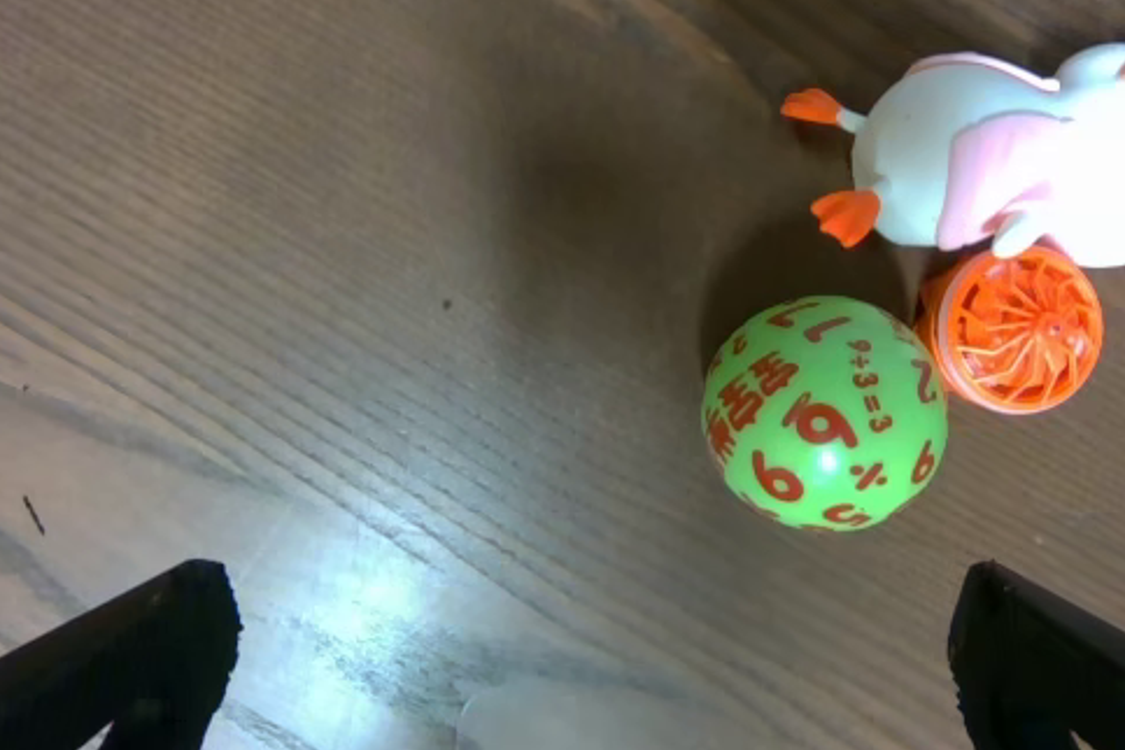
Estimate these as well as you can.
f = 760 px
is the green ball @ (x=825, y=401) over 10 centimetres wide
No
